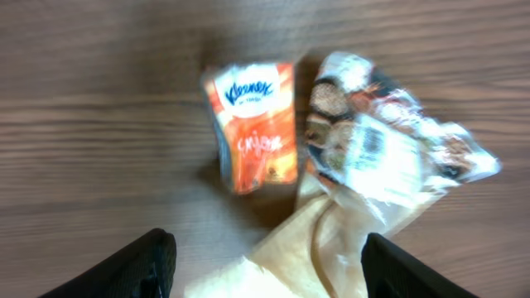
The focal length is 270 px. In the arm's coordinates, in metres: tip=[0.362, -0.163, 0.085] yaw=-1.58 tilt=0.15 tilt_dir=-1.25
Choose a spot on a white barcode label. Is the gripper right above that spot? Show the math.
White barcode label: at (383, 162)
Spot straight below the gripper: (249, 161)
Gap right in the image ~ 0.068 m
Gap up in the image ~ 0.008 m
Image right, in the arm's axes = (cos(yaw), sin(yaw)) = (cos(-1.58), sin(-1.58)) = (-0.009, -1.000)
Image up, in the arm's axes = (-sin(yaw), cos(yaw)) = (1.000, -0.009)
Move = gap right * image right + gap up * image up = 0.068 * (-0.009, -1.000) + 0.008 * (1.000, -0.009) = (0.007, -0.068) m
Goal = tip + move = (0.362, -0.163) + (0.007, -0.068) = (0.369, -0.231) m
Distance to move = sqrt(0.007**2 + (-0.068)**2) = 0.068 m
Lined up (within 0.02 m)? 0.068 >= 0.02, so no
